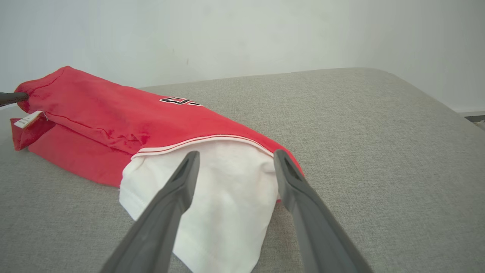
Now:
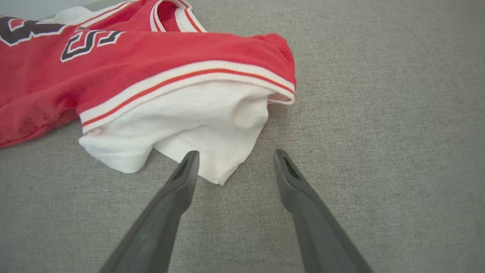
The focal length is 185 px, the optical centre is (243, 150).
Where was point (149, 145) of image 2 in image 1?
hidden
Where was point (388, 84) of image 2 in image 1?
[379, 195]
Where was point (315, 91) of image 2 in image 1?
hidden
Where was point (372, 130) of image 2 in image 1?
[370, 243]
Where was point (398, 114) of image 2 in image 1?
[392, 227]
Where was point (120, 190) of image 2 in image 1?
out of view
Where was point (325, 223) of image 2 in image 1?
on the gripper
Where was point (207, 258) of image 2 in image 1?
out of view
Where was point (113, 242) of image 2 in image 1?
out of view
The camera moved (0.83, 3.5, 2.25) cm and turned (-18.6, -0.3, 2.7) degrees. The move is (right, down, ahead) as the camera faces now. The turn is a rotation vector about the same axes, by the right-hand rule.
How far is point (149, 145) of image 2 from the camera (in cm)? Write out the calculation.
Same point in image 1: hidden, so can't triangulate
Depth ≈ 13.6 cm
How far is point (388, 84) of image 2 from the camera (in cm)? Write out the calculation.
Same point in image 1: (379, 195)
Lens distortion: small
Corrected for the turn = (379, 195) rotated by (18.6, 0.3, -2.7) degrees = (378, 128)
Disparity in y = 128 - 84 = 44 px
Pixels from centre = 128 - 150 = -22 px
Depth = (focal length * move down - pixels from centre * move ahead) / disparity = (185 * 3.5 - (-22) * 2.25) / 44 = (647.5 - (-49.5)) / 44 = 697 / 44 = 15.8 cm
